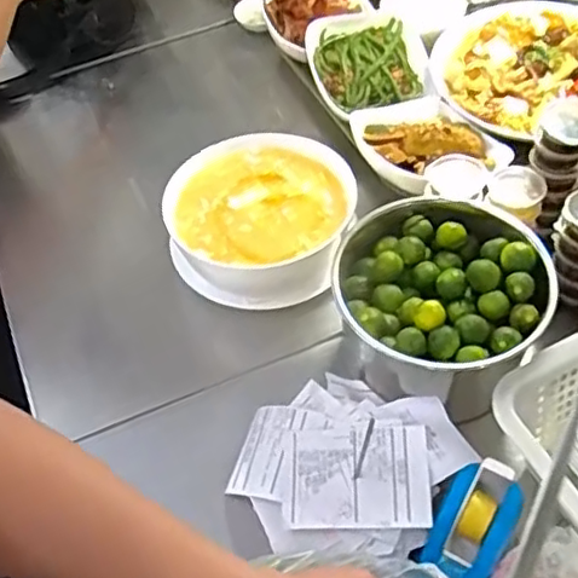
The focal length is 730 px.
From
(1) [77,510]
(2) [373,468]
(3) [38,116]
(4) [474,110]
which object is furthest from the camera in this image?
(3) [38,116]

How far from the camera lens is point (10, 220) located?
3.219ft

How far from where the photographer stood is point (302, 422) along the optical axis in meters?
0.608

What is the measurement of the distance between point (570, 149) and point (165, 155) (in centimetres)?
55.0

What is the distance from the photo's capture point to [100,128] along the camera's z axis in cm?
102.1

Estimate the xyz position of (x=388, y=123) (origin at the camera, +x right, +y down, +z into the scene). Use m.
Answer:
(0.112, -0.185, 0.826)

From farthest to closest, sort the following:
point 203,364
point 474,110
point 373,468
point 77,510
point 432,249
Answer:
point 474,110 > point 203,364 > point 432,249 > point 373,468 > point 77,510

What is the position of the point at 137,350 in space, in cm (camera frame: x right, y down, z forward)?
(-17.2, 6.9, 82.5)

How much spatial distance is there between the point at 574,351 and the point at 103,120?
28.13 inches

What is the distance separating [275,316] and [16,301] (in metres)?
0.421

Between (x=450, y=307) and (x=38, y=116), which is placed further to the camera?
(x=38, y=116)

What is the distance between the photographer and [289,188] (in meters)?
0.743

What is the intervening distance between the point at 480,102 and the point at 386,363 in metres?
0.379

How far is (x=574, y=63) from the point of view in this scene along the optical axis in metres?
0.861

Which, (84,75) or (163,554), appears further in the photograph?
(84,75)

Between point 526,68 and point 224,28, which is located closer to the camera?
point 526,68

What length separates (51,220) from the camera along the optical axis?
99.4cm

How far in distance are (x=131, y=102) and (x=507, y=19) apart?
1.670 feet

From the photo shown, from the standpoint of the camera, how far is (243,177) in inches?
29.70

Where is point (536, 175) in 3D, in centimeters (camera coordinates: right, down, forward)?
(23.3, -10.7, 70.1)

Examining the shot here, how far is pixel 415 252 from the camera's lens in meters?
0.640

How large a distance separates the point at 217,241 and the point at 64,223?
384 millimetres

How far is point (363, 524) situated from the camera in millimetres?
551
